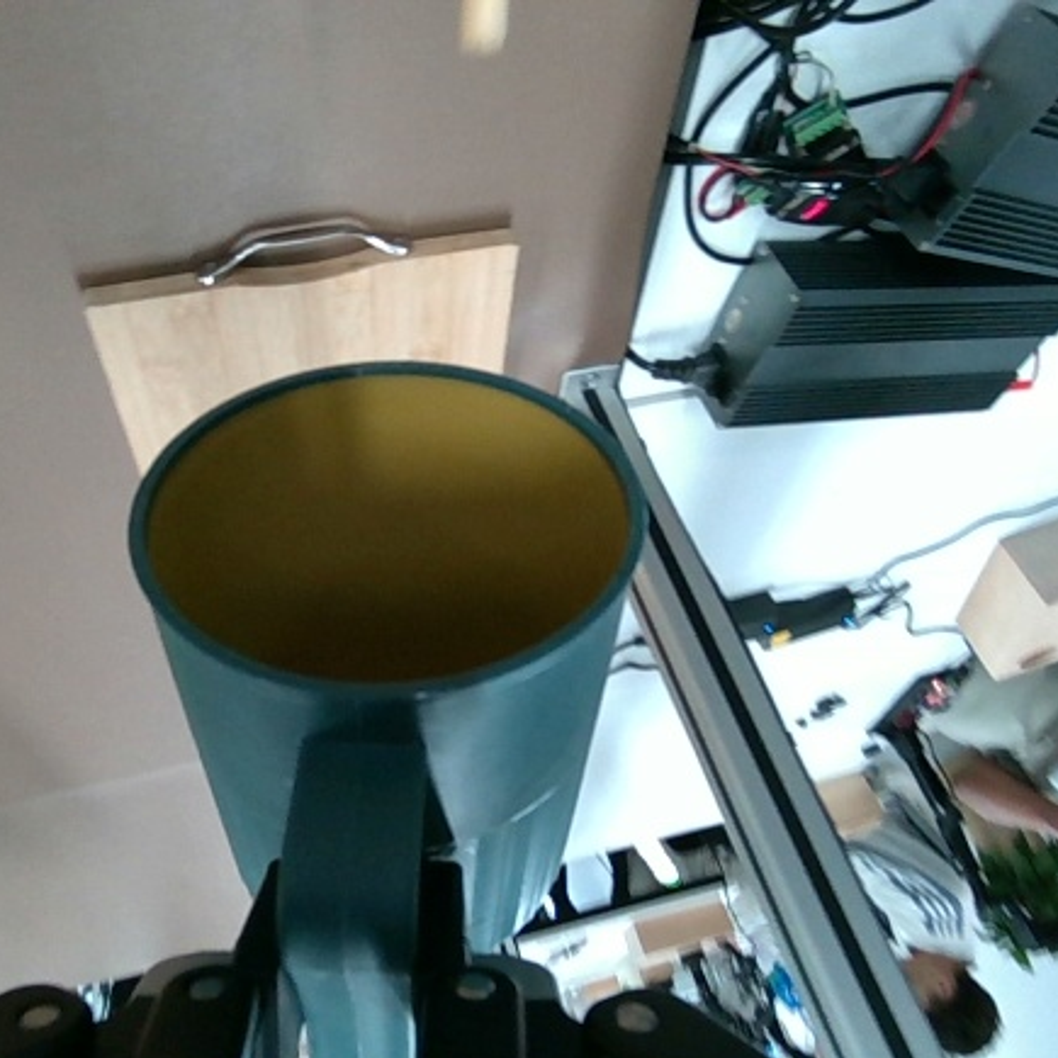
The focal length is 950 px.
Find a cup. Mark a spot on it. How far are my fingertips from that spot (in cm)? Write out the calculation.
Where the fingertips would meet: pixel (362, 950), depth ≈ 16.4 cm
Cup: pixel (387, 526), depth ≈ 19.8 cm
Ahead = object depth − fingertip depth = 19.8 − 16.4 = 3.4 cm
Right of the fingertips ≈ 0.3 cm
Down from the fingertips ≈ -7.6 cm
Straight-line distance = √(ahead² + right² + down²) = √(3.4² + 0.3² + (-7.6)²) = 8.3 cm
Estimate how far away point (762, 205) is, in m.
0.572
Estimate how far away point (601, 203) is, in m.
0.540
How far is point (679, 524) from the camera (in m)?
0.592
